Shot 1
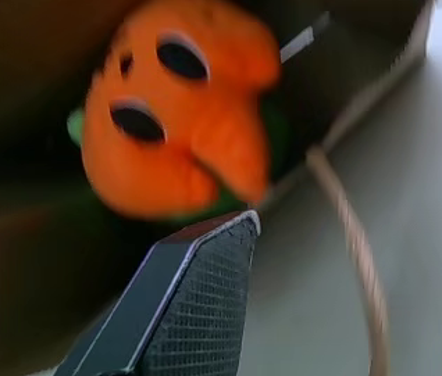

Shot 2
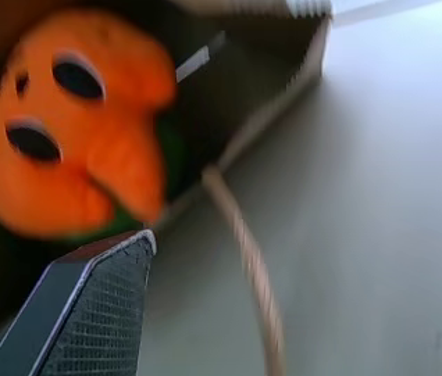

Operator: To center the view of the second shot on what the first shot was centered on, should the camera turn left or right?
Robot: left
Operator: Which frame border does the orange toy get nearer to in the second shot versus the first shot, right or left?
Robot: left
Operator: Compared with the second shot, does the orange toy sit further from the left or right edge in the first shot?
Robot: left
